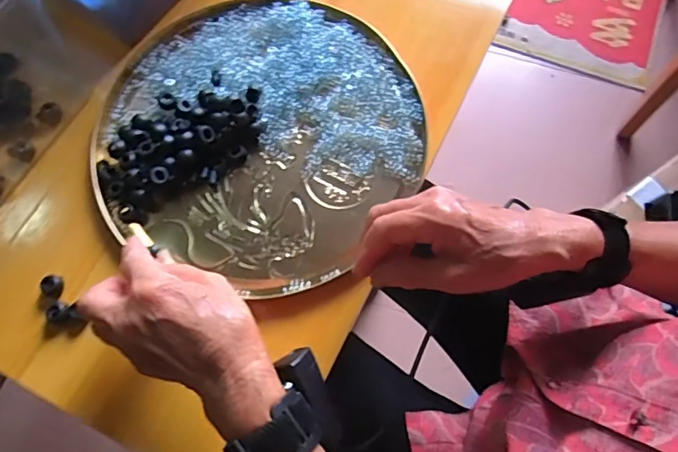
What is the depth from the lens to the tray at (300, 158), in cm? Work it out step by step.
Opposite edges: (88, 153), (427, 153)
True size parallel to the image plane: about 30.9 cm
Apparent size = 427 - 88 = 339 px
Focal length: about 490 px
Distance from the camera = focal length * true size / apparent size = 490 * 30.9 / 339 = 44.7 cm
